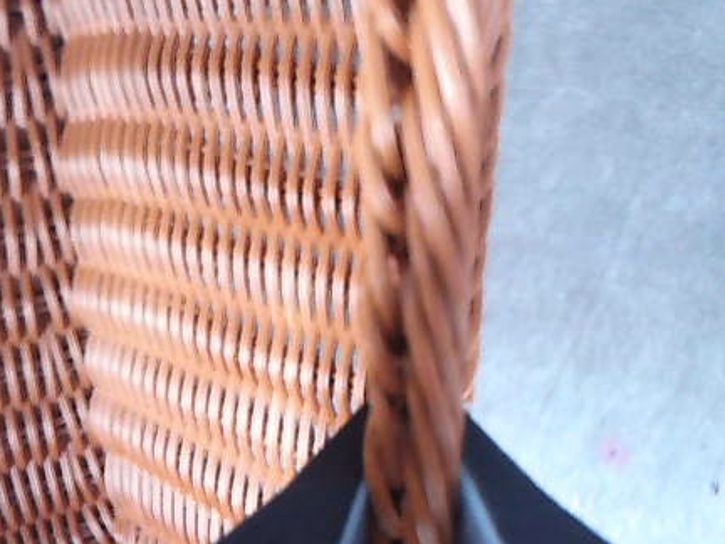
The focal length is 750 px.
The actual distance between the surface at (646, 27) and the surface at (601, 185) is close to 59 mm.
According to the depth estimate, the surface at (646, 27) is 269 mm from the camera.
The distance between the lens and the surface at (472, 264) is 100 mm.
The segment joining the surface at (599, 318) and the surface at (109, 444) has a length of 182 mm.
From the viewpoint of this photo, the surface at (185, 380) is 228 mm away.
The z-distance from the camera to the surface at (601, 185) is 281 mm.
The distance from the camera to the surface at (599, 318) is 287 mm.
